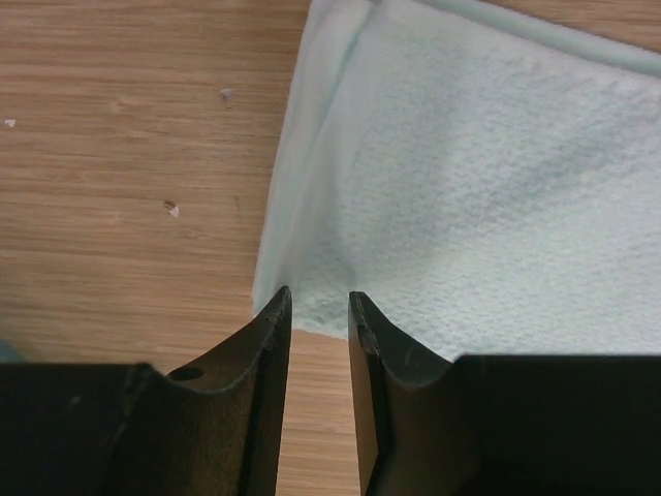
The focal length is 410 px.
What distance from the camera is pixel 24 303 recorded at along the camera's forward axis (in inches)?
7.58

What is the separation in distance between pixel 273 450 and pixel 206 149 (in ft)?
0.334

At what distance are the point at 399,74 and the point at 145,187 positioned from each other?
10.2 cm

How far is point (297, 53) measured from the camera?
12.6 cm

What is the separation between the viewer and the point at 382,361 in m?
0.083

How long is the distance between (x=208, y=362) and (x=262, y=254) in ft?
0.280

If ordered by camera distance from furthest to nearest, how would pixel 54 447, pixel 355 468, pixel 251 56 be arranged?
pixel 355 468
pixel 251 56
pixel 54 447

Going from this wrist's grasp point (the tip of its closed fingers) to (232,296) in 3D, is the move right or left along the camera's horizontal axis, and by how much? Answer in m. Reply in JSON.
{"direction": "left", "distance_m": 0.041}

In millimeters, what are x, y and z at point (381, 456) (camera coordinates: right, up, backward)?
(9, -36, -71)

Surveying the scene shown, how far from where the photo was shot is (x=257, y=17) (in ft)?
0.398

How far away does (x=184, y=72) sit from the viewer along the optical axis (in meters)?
0.131

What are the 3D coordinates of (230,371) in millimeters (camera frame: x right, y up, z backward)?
(-19, -23, -77)

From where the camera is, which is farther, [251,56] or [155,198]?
[155,198]

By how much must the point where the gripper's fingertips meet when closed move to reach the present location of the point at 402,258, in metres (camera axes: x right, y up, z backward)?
(0.031, 0.015, -0.010)

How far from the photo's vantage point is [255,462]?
2.83 inches

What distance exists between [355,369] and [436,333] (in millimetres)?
72

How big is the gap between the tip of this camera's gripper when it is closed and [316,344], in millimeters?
52

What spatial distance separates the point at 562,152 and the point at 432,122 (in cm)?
4.3

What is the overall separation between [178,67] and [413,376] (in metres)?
0.119

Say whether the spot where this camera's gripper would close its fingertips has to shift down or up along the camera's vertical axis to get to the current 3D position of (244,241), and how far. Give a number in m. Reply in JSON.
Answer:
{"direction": "up", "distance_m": 0.022}

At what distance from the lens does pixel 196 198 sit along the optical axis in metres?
0.156

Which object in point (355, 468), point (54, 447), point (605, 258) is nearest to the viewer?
point (54, 447)

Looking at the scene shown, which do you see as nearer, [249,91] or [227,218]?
[249,91]

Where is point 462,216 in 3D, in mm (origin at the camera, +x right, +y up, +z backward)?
(47, 12, -147)

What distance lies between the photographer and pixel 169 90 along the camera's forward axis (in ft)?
0.442

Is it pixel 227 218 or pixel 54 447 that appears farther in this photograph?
pixel 227 218

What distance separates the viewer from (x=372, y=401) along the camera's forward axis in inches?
3.10
